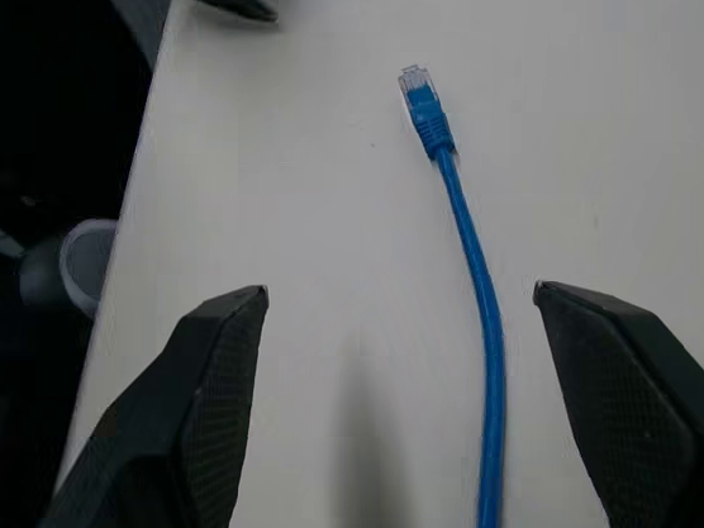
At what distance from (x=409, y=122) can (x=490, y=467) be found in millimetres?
126

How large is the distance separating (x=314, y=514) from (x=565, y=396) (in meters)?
0.081

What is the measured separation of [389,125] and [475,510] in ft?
0.446

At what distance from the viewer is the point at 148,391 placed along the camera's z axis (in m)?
0.064

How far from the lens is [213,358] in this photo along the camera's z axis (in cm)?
7.0

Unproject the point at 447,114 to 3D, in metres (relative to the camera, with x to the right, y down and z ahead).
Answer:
(0.036, -0.057, 0.189)

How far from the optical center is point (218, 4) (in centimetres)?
23.2

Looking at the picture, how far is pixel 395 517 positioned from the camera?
0.133 m

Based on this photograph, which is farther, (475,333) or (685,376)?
(475,333)

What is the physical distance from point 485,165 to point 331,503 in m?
0.119

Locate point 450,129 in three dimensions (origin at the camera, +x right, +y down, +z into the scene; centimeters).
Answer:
(3.7, -5.0, 18.6)

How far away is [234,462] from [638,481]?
0.058 meters

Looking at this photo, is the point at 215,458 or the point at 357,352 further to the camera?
the point at 357,352

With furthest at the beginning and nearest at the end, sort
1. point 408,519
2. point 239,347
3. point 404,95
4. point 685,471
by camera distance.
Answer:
point 404,95 > point 408,519 > point 239,347 > point 685,471

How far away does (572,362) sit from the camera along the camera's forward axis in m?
0.087

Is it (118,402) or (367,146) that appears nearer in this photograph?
(118,402)

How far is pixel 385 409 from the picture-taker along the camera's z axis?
146 millimetres

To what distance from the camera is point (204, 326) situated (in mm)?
76

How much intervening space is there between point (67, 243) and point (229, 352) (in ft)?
0.908

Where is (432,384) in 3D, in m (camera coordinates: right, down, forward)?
(0.023, 0.035, 0.145)

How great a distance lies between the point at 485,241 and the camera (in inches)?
6.36

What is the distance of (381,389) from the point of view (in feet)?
0.487

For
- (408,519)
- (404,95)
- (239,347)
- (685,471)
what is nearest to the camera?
(685,471)
